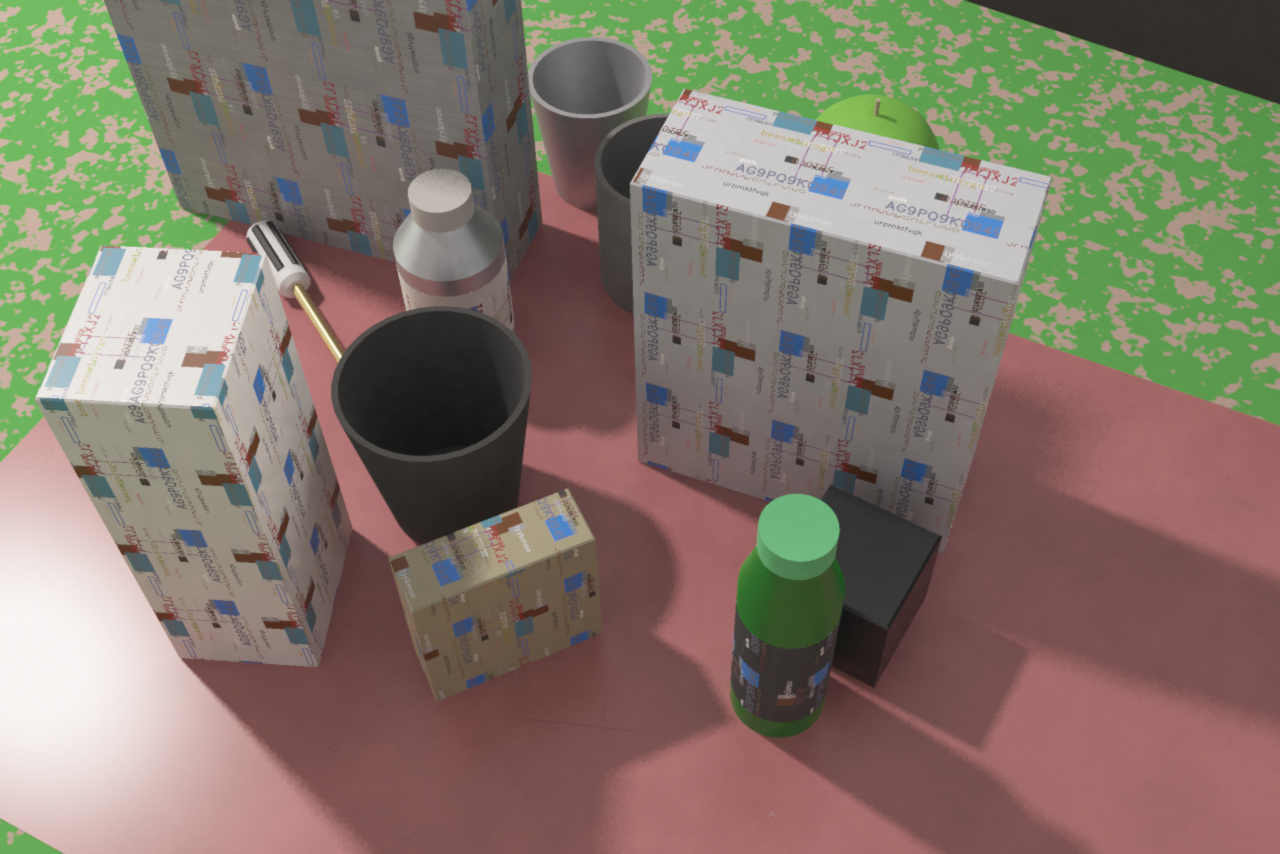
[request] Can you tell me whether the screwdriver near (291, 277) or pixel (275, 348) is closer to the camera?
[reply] pixel (275, 348)
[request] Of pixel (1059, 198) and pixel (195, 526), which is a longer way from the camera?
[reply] pixel (1059, 198)
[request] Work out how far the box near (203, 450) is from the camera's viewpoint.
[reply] 522 millimetres
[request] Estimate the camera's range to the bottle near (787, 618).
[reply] 550 millimetres
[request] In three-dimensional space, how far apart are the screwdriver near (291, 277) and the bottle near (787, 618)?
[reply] 367 millimetres
